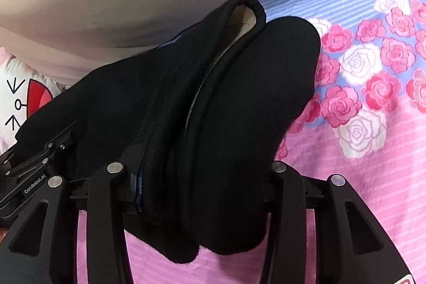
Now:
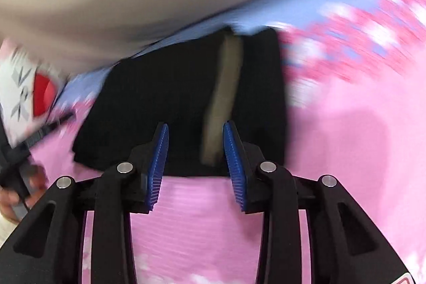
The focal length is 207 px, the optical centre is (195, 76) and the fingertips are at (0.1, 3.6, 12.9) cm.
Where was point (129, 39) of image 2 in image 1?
[120, 45]
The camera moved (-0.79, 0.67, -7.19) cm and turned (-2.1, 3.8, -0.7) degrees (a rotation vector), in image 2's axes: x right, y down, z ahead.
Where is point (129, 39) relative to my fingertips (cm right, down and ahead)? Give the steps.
Same point in image 1: (120, 45)
Lens distortion: small
Corrected for the turn = (120, 45) rotated by (2.1, -3.8, 0.7) degrees = (104, 35)
Parallax in x = 104 − 129 = -25 px
Pixels from centre = 104 − 195 = -91 px
Depth = (focal length × move right − pixels from centre × move ahead) / parallax = (207 × (-0.79) − (-91) × (-7.19)) / (-25) = (-163.53 − 654.29) / (-25) = -817.82 / (-25) = 32.7 cm
Right of the camera ≈ -11.1 cm
Down from the camera ≈ -6.1 cm
From the fingertips = (right, down, depth) − fingertips = (-11.1, -6.1, 32.7) − (0.1, 3.6, 12.9) = (-11.2, -9.7, 19.8) cm
Would the fingertips close on that exact spot? no
